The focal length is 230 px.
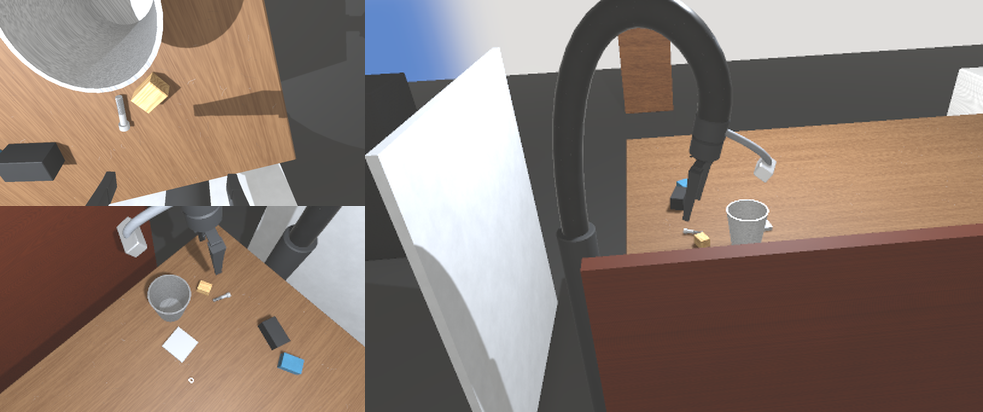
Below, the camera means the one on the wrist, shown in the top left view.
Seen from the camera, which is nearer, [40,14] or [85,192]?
[40,14]

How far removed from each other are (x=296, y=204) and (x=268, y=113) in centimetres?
46.8

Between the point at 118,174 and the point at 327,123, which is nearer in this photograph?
the point at 118,174

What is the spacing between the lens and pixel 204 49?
0.219 metres

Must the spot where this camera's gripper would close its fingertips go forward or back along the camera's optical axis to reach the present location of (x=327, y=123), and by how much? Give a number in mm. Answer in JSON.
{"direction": "forward", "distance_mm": 994}

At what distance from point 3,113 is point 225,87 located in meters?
0.259

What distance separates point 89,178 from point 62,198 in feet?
0.247

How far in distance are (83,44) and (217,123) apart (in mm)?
168

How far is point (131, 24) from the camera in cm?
20.3

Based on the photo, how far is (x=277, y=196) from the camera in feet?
2.077

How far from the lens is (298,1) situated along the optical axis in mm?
845

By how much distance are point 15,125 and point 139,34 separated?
0.705 ft

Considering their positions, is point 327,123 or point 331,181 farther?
point 331,181

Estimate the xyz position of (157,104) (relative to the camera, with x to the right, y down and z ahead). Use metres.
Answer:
(-0.026, 0.002, 0.230)

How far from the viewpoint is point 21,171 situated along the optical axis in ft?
0.904

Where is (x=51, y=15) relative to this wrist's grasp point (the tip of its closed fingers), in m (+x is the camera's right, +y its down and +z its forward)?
(-0.079, -0.113, -0.012)

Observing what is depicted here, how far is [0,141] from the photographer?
0.969ft

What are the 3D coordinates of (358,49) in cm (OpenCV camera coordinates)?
(72.2, -22.1, 93.9)

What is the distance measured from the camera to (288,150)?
292 mm

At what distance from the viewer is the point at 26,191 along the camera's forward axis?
35.4cm

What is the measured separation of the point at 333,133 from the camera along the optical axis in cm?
119.5

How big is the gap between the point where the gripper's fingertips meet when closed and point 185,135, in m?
0.119

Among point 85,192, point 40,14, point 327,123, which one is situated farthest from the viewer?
point 327,123

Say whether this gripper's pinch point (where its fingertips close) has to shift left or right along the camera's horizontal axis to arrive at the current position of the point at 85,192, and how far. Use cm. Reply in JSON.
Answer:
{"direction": "left", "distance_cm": 14.1}

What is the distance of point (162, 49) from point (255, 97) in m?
0.112

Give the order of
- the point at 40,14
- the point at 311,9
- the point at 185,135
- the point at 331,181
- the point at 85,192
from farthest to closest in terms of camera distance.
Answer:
1. the point at 331,181
2. the point at 311,9
3. the point at 85,192
4. the point at 185,135
5. the point at 40,14

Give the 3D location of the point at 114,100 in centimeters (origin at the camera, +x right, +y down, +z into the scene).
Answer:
(-7.5, -0.3, 25.5)
